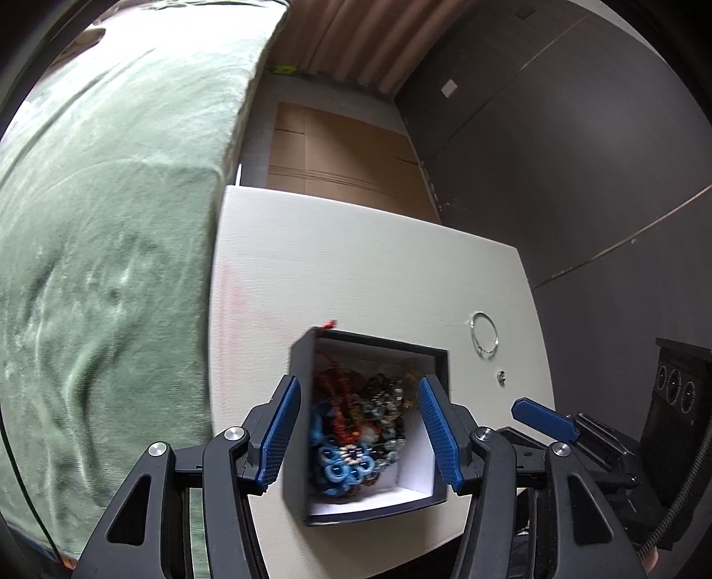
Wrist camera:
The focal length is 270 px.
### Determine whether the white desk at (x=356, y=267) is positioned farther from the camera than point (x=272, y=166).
No

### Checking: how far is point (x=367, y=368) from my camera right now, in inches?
It's roughly 7.9 inches from the lens.

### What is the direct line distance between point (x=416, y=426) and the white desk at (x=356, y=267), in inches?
It comes to 5.8 inches.

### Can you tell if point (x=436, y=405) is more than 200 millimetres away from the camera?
No

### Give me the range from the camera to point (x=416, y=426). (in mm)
It's roughly 196 millimetres from the lens.

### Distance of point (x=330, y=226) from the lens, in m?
Point (x=330, y=226) sits about 0.252 metres away.

